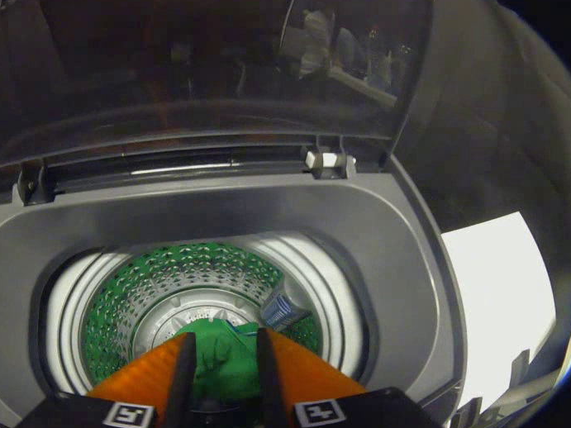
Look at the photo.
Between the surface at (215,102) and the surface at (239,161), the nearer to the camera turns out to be the surface at (215,102).
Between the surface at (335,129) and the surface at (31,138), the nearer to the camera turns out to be the surface at (31,138).
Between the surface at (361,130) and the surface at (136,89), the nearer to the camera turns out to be the surface at (136,89).
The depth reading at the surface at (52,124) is 13.7 centimetres.
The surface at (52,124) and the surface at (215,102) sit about 13.6 centimetres from each other.
